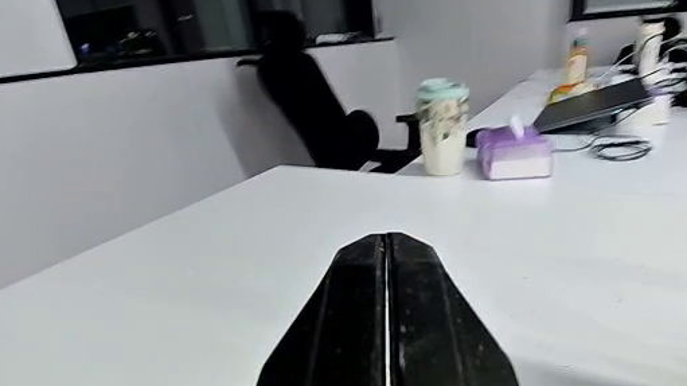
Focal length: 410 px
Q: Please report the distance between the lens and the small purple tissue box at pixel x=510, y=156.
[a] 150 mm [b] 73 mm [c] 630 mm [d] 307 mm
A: [c] 630 mm
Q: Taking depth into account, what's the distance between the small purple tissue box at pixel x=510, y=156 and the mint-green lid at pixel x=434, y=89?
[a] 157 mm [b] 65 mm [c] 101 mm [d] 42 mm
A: [a] 157 mm
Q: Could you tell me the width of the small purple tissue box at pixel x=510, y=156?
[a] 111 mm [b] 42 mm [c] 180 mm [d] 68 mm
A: [d] 68 mm
